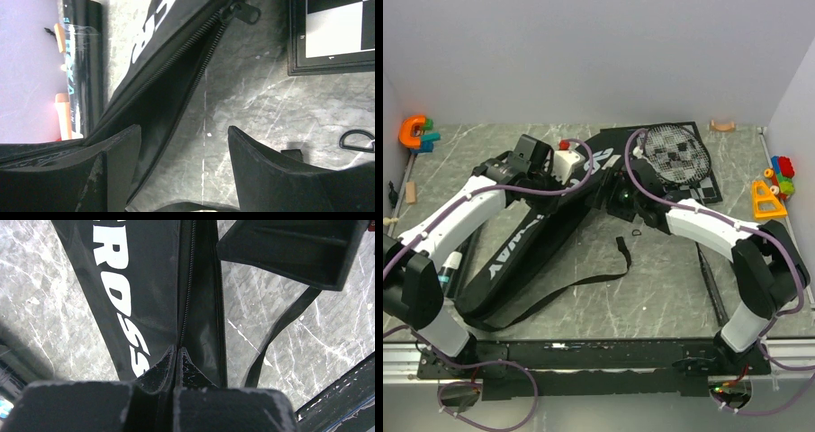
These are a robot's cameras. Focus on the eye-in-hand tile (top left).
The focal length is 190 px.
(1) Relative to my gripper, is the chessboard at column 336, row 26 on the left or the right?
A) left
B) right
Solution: B
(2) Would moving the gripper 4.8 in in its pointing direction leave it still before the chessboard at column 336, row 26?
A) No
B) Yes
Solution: A
